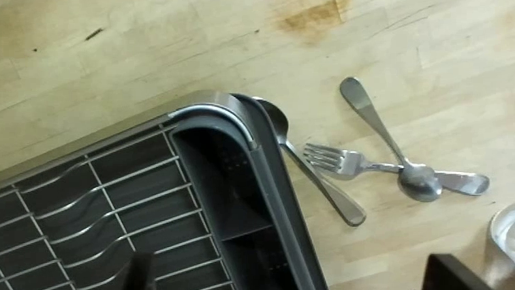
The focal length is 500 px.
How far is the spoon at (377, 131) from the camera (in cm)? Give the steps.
True size ≈ 16.0 cm
Edge pixels: (340, 88), (434, 199)
Size in pixels = √((434 - 340)² + (199 - 88)²) = 145 px
Depth = focal length · true size / size in pixels = 500 · 16.0 / 145 = 55.2 cm
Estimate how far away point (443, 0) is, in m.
0.462
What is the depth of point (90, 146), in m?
0.434
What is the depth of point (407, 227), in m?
0.556
